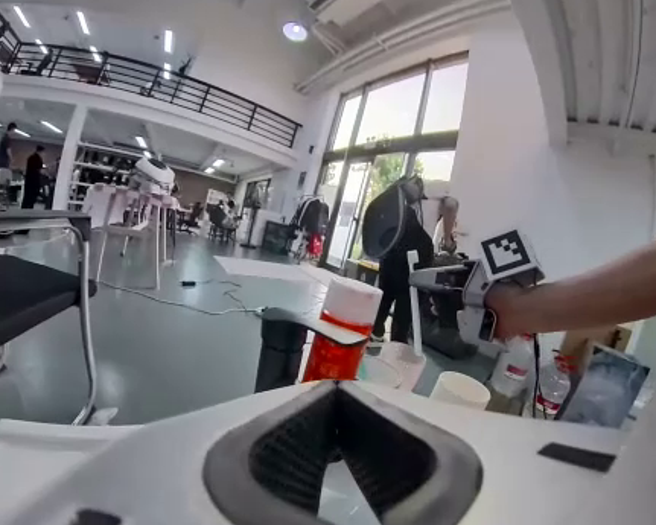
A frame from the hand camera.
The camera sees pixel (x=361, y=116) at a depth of 467 cm.
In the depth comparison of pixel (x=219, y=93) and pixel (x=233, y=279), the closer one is pixel (x=233, y=279).
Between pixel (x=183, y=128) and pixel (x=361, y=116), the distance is 402 cm.
